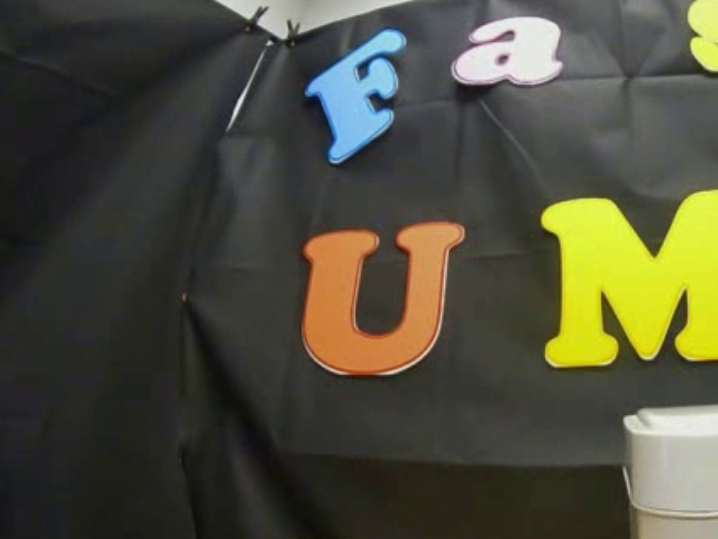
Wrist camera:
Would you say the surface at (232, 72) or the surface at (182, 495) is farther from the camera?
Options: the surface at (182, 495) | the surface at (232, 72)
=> the surface at (232, 72)
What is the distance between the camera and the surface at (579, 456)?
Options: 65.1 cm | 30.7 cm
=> 65.1 cm
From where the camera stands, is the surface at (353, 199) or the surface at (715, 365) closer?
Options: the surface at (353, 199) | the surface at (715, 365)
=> the surface at (715, 365)
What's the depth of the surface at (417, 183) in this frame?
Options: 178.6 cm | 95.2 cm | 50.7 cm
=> 95.2 cm
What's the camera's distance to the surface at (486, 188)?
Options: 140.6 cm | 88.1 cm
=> 88.1 cm
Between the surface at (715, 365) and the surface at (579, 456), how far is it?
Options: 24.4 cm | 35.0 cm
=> 24.4 cm
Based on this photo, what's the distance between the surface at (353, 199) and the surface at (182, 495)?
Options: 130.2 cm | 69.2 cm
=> 69.2 cm
